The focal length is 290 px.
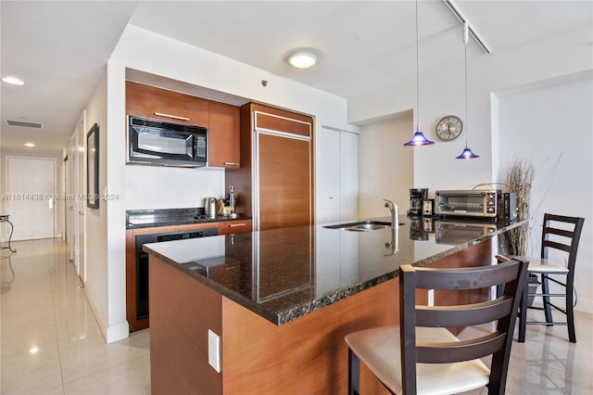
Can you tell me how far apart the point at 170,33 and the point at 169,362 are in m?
2.50

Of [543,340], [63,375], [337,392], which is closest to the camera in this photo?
[337,392]

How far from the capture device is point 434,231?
1.92 m

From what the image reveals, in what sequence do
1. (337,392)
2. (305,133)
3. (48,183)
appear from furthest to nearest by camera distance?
1. (48,183)
2. (305,133)
3. (337,392)

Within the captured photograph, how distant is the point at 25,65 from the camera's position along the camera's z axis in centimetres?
232

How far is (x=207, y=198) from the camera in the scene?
3500 mm

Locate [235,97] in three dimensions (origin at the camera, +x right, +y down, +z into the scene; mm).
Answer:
(-647, -1062, 3121)

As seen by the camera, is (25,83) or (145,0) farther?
(25,83)

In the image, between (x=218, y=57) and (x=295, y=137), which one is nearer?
(x=218, y=57)

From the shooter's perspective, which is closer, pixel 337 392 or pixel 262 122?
pixel 337 392

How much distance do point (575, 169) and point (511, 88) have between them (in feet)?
3.20

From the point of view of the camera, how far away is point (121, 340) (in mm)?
2311

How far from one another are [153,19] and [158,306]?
2.16 meters

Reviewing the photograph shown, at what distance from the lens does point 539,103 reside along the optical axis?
2990 millimetres

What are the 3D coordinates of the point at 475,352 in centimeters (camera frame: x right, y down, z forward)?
(49, 42, 79)

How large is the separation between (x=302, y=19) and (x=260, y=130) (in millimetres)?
1271

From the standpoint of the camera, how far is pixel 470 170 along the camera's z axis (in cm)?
319

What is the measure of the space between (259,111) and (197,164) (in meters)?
0.91

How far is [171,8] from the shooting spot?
214 cm

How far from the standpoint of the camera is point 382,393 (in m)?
1.42

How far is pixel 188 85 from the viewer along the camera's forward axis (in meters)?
2.75

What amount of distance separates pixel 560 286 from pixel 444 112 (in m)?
2.13

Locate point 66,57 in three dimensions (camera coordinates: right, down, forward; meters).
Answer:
(-1.74, -1.05, 2.21)
